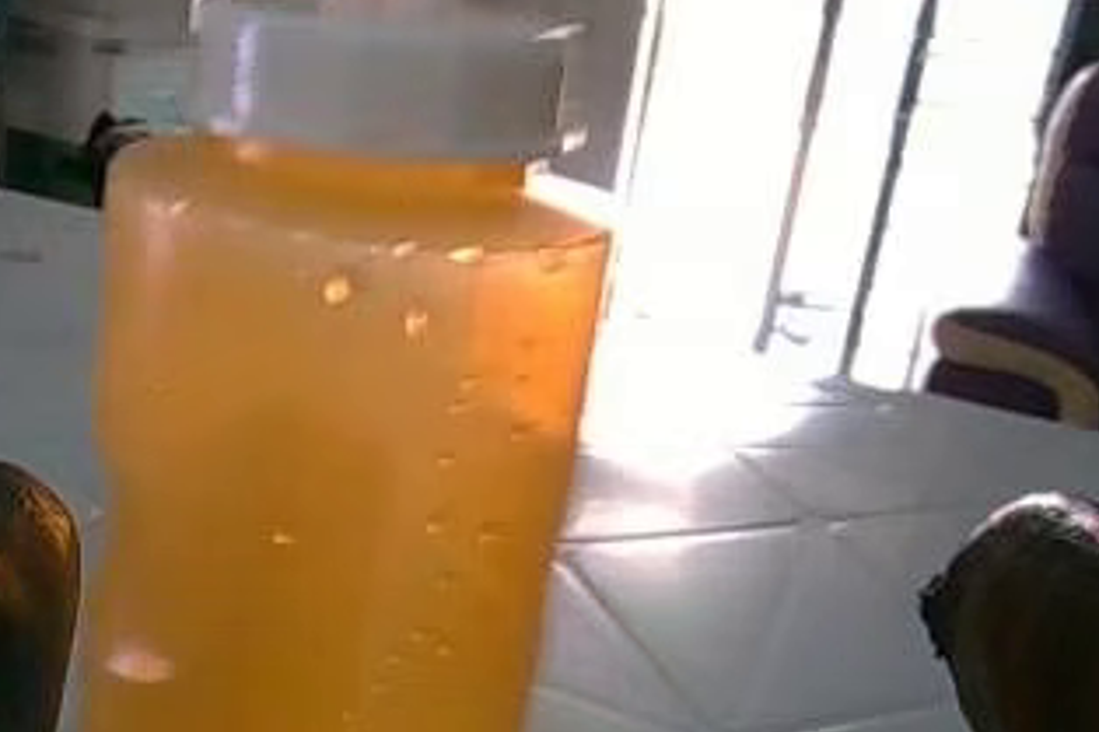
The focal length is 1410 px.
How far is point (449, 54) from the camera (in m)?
0.136
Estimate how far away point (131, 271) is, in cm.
14.3
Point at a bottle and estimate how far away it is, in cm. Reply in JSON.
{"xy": [348, 278], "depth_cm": 13.6}
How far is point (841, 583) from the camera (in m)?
0.435
